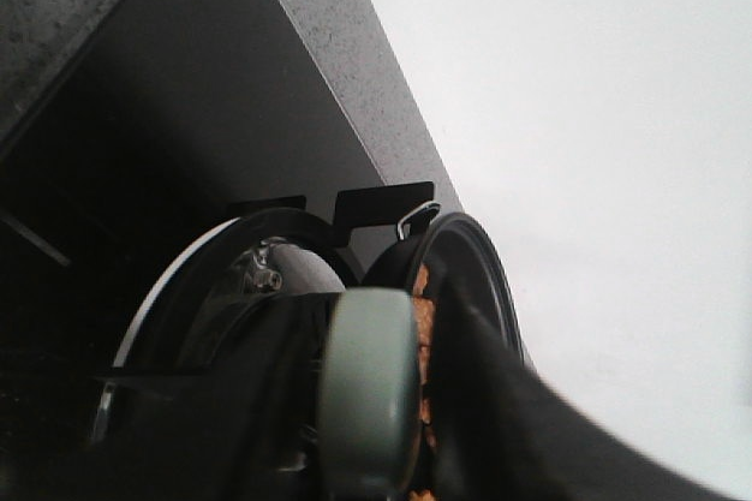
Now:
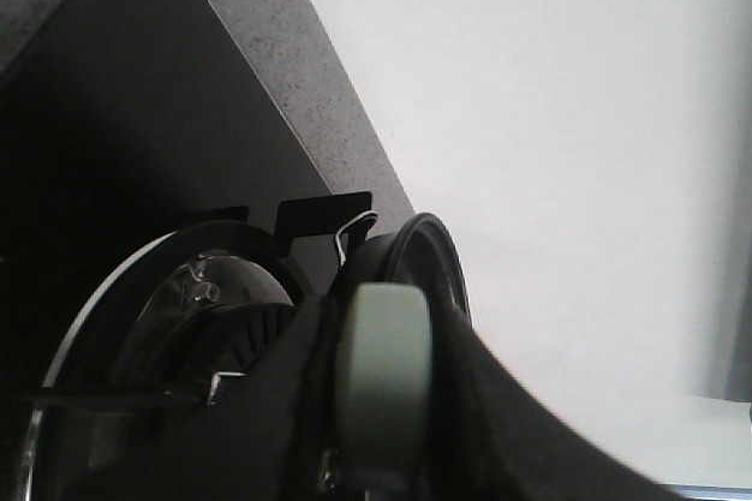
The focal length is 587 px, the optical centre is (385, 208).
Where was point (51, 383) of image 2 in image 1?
[120, 363]
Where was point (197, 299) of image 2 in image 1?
[260, 286]
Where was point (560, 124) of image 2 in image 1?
[621, 118]
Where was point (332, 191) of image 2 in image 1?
[387, 183]
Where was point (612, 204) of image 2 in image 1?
[673, 203]
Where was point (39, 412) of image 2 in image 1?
[108, 394]
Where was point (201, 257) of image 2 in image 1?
[263, 244]
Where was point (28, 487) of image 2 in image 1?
hidden
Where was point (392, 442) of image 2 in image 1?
moved
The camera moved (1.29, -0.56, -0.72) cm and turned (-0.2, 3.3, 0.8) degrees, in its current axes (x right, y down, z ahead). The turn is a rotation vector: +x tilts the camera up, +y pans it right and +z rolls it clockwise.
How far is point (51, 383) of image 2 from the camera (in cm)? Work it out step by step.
Same point in image 1: (120, 363)
Lens distortion: small
Corrected for the turn = (120, 363) rotated by (0.2, -3.3, -0.8) degrees = (81, 369)
Parallax in x = 81 − 51 = 30 px
Pixels from centre = 81 − 385 = -304 px
Depth = (focal length × move right − pixels from centre × move ahead) ÷ parallax = (587 × 1.29 − (-304) × (-0.72)) ÷ 30 = (757.23 − 218.88) ÷ 30 = 538.35 ÷ 30 = 17.9 cm
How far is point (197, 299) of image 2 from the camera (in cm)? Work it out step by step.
Same point in image 1: (260, 286)
Lens distortion: small
Corrected for the turn = (260, 286) rotated by (0.2, -3.3, -0.8) degrees = (225, 287)
Parallax in x = 225 − 197 = 28 px
Pixels from centre = 225 − 385 = -160 px
Depth = (focal length × move right − pixels from centre × move ahead) ÷ parallax = (587 × 1.29 − (-160) × (-0.72)) ÷ 28 = (757.23 − 115.2) ÷ 28 = 642.03 ÷ 28 = 22.9 cm
